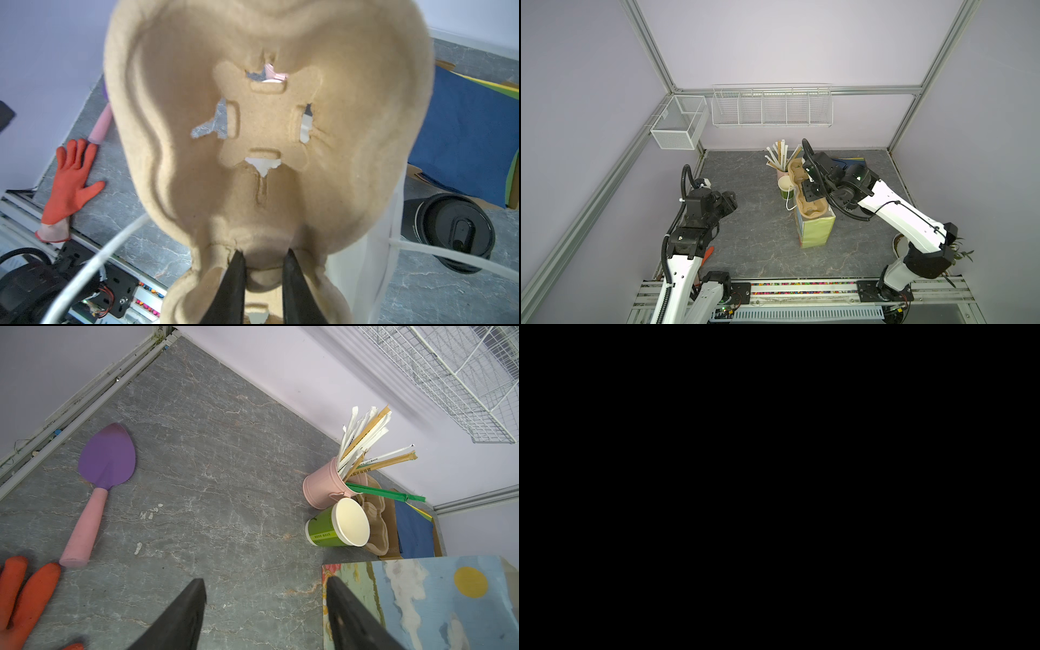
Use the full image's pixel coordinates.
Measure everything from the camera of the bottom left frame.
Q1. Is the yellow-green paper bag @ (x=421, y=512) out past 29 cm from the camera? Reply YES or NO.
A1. YES

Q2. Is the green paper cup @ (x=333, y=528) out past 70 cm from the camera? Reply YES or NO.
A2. NO

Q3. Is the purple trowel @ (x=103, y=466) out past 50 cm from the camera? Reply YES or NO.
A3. NO

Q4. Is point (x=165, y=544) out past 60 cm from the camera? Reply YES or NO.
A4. NO

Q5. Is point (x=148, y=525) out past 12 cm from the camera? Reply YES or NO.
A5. YES

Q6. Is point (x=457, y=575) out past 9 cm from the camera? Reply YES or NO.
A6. YES

